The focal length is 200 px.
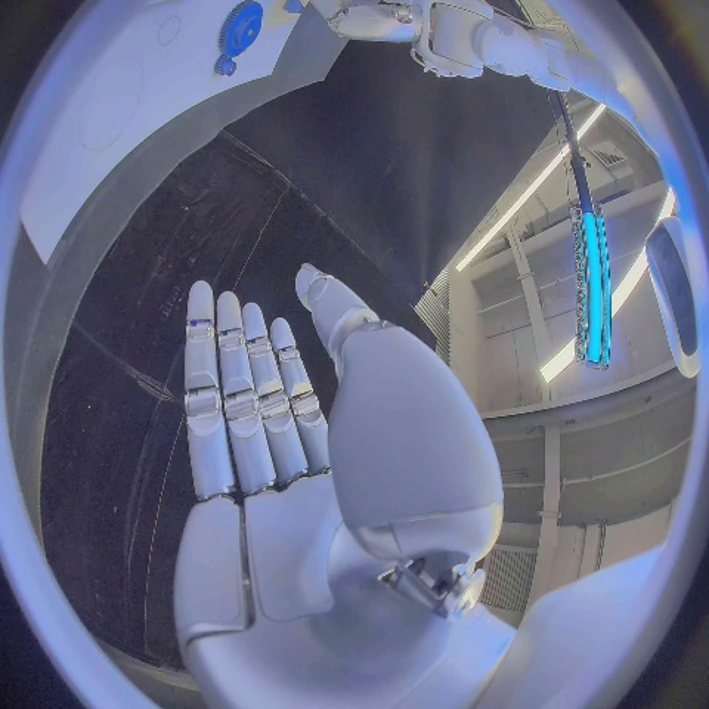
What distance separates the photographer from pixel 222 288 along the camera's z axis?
0.604m

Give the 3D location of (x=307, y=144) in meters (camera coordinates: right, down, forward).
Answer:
(-0.179, -0.753, 0.697)

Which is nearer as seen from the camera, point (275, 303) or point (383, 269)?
point (275, 303)

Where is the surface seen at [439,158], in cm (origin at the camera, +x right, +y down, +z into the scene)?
(47.1, -80.4, 77.7)

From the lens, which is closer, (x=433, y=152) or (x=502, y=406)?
(x=433, y=152)

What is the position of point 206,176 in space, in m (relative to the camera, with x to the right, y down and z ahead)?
(-0.563, -0.564, 0.552)

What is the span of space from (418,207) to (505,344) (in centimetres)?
214.7

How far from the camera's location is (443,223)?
3.356ft

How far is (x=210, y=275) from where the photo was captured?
0.593 meters

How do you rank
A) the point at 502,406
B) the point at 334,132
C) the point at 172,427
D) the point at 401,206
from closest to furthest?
1. the point at 172,427
2. the point at 334,132
3. the point at 401,206
4. the point at 502,406

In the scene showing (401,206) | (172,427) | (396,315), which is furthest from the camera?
(396,315)

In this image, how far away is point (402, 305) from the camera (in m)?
1.187

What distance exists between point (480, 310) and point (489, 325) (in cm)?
20.8

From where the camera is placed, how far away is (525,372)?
1.917 m

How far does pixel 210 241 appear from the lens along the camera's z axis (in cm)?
58.8

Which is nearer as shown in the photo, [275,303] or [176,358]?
[176,358]

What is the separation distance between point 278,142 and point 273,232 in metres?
0.357

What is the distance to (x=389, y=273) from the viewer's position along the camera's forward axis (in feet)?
3.930

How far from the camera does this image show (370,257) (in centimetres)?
111.3

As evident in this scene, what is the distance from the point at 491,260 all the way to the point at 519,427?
2033 millimetres

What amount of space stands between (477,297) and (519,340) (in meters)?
0.759

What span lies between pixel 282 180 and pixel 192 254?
1.582 ft

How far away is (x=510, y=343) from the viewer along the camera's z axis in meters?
2.113
